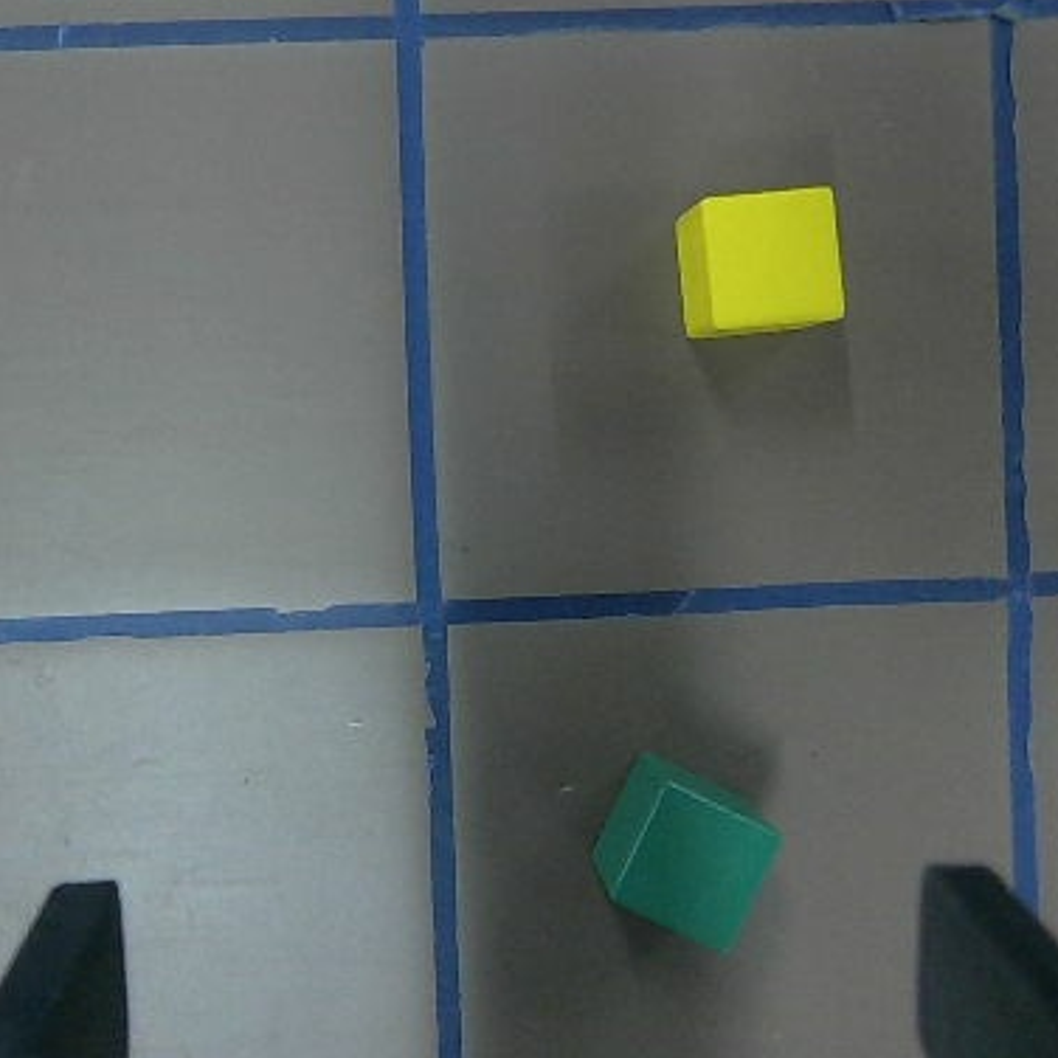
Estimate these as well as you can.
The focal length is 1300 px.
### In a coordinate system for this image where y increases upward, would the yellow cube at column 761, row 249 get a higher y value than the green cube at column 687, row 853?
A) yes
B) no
A)

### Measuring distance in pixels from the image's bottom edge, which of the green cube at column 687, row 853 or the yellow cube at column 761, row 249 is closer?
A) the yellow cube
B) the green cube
B)

